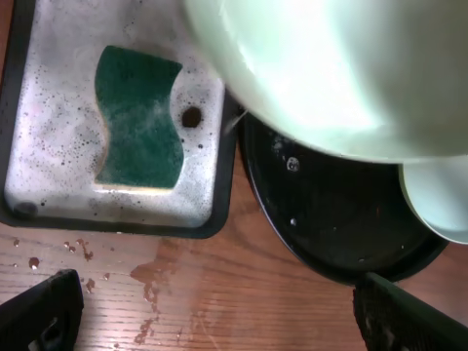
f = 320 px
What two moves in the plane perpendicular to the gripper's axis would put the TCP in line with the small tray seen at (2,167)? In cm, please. Aligning the claw with the small tray seen at (2,167) in gripper coordinates takes 17.0 cm to the left and 3.0 cm down.
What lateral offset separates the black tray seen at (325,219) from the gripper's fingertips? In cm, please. 12.2 cm to the right.
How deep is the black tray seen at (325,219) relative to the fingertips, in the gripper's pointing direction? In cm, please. That'd be 23.3 cm.
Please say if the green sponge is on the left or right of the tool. That's left.
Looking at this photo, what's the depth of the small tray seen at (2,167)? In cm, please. The small tray seen at (2,167) sits about 24.7 cm away.
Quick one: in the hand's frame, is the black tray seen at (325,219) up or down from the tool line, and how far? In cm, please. For the arm to point straight at the black tray seen at (325,219), its up/down shift in the gripper frame is 13.3 cm down.
